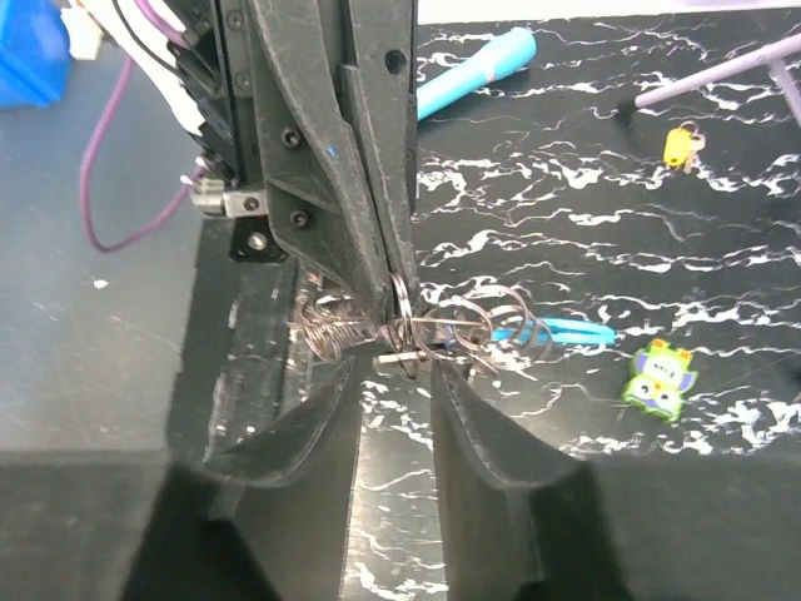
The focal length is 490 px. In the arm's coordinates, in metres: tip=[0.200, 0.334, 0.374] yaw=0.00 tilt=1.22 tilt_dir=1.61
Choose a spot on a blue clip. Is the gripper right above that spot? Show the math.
Blue clip: pixel (566, 331)
Going straight down, the gripper lands at: (396, 370)
Gap right in the image ≈ 0.135 m
Gap up in the image ≈ 0.117 m
Image right, in the arm's axes = (cos(yaw), sin(yaw)) = (cos(0.00), sin(0.00)) = (1.000, 0.000)
Image up, in the arm's axes = (-sin(yaw), cos(yaw)) = (0.000, 1.000)
Move = gap right × image right + gap up × image up = 0.135 × (1.000, 0.000) + 0.117 × (0.000, 1.000) = (0.135, 0.117) m
Target = tip + move = (0.200, 0.334) + (0.135, 0.117) = (0.335, 0.451) m
Distance to move = √(0.135² + 0.117²) = 0.179 m
Lined up (within 0.02 m)? 0.179 ≥ 0.02, so no
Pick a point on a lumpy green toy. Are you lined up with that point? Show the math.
Lumpy green toy: pixel (663, 376)
Going straight down, the gripper lands at: (396, 370)
Gap right in the image ≈ 0.217 m
Gap up in the image ≈ 0.065 m
Image right, in the arm's axes = (cos(yaw), sin(yaw)) = (cos(0.00), sin(0.00)) = (1.000, 0.000)
Image up, in the arm's axes = (-sin(yaw), cos(yaw)) = (0.000, 1.000)
Move = gap right × image right + gap up × image up = 0.217 × (1.000, 0.000) + 0.065 × (0.000, 1.000) = (0.217, 0.065) m
Target = tip + move = (0.200, 0.334) + (0.217, 0.065) = (0.417, 0.399) m
Distance to move = √(0.217² + 0.065²) = 0.227 m
Lined up (within 0.02 m)? 0.227 ≥ 0.02, so no
